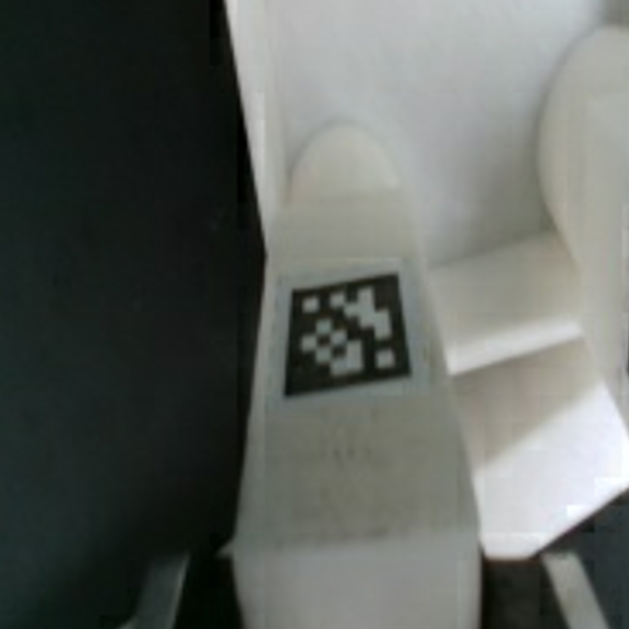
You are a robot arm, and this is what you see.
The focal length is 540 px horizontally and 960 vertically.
The point at x=314, y=87 to the point at x=400, y=1, how far? Give it in centimeters.
My estimate is 2.5 centimetres.

The point at x=407, y=146 to the point at x=537, y=125, how far? Give it in centimeters.
My estimate is 3.5 centimetres.

The point at x=232, y=232 to the point at x=616, y=328, how far? Give it in centimeters.
My estimate is 9.9 centimetres.

Give me the range from the camera to the point at x=232, y=232. Give it in centimeters.
Around 15.6 centimetres.

What's the camera's distance to the point at x=314, y=87? Give it in centimeters.
The depth is 14.5 centimetres.

What's the depth of the point at x=400, y=1 in this frame? Give it in centimeters.
Maybe 13.9 centimetres.

